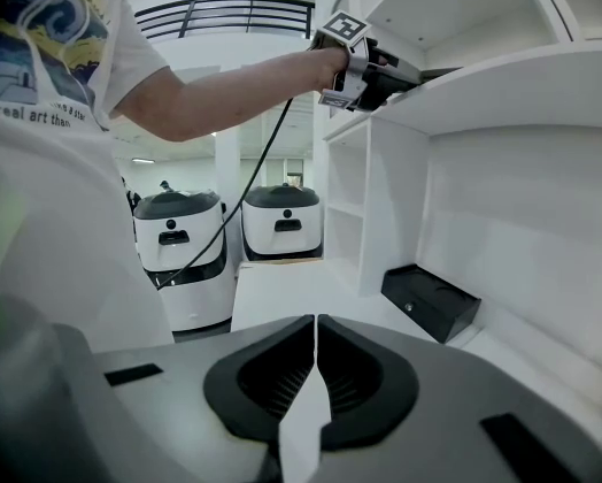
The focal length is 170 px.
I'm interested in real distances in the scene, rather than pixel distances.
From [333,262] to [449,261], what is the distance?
41.8 cm

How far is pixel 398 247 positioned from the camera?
459mm

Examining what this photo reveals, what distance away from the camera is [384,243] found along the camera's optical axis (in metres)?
0.44

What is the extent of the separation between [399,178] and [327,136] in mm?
299

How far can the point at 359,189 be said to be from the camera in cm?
64.5

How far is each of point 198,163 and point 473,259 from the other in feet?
19.56

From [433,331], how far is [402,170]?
0.40 meters

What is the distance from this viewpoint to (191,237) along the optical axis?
33.01 inches

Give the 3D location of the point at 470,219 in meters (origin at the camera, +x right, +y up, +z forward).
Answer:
(0.427, 0.054, 0.323)

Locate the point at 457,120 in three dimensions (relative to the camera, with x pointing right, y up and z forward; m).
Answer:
(0.336, 0.264, 0.240)

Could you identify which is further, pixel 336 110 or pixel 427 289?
pixel 336 110

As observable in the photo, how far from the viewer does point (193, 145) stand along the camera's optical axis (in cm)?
392.9

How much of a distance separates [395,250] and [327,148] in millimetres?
418

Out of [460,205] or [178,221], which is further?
[178,221]

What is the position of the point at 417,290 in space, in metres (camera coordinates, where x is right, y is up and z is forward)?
(0.289, -0.126, 0.373)

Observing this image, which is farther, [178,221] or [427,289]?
[178,221]

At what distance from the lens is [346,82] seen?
0.670ft

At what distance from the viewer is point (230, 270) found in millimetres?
1069

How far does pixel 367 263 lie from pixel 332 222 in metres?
0.26

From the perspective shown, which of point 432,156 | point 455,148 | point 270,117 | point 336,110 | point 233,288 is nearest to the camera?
point 455,148

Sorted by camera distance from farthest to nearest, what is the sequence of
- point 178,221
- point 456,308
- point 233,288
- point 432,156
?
point 233,288 > point 178,221 > point 432,156 > point 456,308

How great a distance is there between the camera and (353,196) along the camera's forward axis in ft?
2.13

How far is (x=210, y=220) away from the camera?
90.6 cm
